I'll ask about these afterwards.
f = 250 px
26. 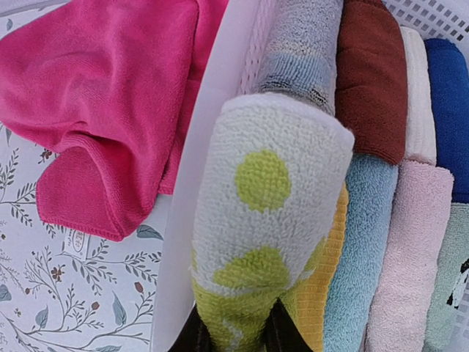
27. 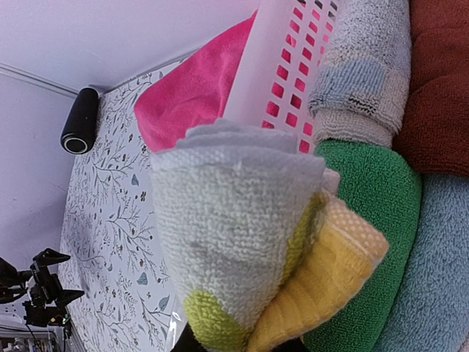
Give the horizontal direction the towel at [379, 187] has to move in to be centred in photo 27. Left
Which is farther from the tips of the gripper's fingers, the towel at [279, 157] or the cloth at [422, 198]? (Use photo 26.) The cloth
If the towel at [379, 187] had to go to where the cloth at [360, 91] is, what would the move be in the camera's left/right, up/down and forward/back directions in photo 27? Left by 0.3cm / up by 4.1cm / forward by 0.7cm
